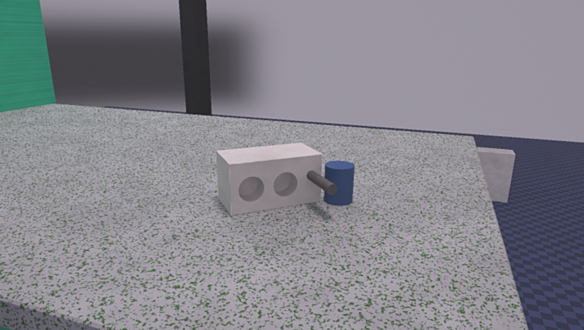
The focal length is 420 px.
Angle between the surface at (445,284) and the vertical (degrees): 90
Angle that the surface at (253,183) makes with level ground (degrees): 90
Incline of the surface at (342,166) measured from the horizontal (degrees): 1
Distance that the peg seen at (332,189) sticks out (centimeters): 5.4
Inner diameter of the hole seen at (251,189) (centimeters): 3.1
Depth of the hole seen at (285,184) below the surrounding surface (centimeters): 2.0
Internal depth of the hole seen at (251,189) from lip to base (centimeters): 2.2
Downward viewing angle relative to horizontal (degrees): 17
